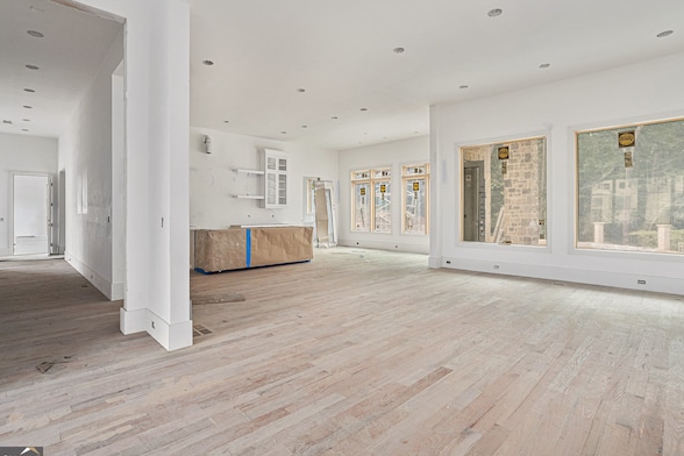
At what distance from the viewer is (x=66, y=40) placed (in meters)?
4.10

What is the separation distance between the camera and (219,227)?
897 cm

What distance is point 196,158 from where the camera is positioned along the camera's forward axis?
858 centimetres

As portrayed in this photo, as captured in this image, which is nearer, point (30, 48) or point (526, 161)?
point (30, 48)

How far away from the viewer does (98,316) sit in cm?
361

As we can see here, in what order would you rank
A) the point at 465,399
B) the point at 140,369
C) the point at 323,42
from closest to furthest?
the point at 465,399 < the point at 140,369 < the point at 323,42

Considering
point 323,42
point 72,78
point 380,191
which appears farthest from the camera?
point 380,191

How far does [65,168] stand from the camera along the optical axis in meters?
7.86

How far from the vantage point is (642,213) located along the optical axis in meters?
4.98

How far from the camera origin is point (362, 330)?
3.18 meters

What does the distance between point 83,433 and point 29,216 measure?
12281mm

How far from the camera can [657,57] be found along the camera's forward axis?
466 cm

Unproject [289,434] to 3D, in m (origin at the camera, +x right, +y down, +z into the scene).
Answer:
(-0.25, 0.98, 1.69)

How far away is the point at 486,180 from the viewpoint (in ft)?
21.6

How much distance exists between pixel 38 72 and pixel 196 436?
19.5 ft

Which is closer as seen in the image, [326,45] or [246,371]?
[246,371]

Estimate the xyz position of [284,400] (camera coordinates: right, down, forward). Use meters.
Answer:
(-0.32, 0.97, 1.99)

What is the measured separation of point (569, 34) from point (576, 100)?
166 cm

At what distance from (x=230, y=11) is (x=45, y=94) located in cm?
452

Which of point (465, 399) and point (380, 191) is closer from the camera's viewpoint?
point (465, 399)

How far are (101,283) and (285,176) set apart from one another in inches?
234

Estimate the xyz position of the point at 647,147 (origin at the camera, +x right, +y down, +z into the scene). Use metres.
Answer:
(4.28, -1.14, 4.92)

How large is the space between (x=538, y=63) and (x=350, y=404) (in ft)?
16.6
